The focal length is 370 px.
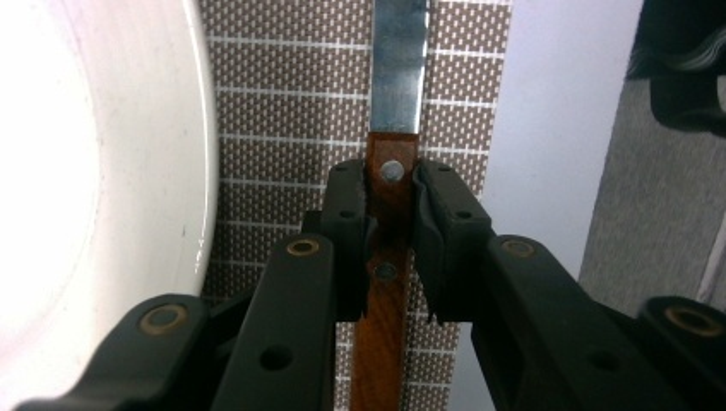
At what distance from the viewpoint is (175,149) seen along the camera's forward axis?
7.8 centimetres

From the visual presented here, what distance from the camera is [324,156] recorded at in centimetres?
10.7

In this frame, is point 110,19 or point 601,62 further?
point 601,62

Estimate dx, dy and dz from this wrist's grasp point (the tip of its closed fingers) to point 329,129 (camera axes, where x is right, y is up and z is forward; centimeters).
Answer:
(-1.9, 2.3, -0.7)

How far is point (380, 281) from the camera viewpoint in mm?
100

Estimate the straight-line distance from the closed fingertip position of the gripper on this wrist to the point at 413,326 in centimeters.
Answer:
4.0

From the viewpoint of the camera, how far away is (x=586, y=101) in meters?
0.10

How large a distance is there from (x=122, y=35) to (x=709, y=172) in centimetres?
93.9

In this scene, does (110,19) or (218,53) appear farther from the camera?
(218,53)

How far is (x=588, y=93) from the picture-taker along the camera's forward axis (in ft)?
0.33

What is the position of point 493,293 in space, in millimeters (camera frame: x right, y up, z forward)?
(24, -16, 69)

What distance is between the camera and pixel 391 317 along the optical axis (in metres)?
0.10

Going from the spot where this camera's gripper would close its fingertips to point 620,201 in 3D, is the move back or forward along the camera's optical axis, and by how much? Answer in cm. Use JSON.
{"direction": "forward", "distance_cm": 61.4}

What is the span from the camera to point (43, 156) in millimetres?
101

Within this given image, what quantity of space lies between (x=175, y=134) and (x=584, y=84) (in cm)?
10.4

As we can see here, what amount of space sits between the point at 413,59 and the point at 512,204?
2.02 inches

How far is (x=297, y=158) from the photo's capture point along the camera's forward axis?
10.7 centimetres

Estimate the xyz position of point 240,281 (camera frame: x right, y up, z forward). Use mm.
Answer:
(-39, -24, 118)

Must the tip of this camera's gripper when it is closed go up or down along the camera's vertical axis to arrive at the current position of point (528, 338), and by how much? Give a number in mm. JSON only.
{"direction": "down", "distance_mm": 18}

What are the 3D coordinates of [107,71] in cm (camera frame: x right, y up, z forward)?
(-5.7, 3.0, 8.1)

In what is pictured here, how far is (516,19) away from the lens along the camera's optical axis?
0.314ft

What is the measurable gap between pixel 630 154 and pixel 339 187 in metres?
0.81

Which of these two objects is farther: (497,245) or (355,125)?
(355,125)

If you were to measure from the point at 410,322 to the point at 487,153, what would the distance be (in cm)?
5.9

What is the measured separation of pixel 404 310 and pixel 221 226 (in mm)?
60
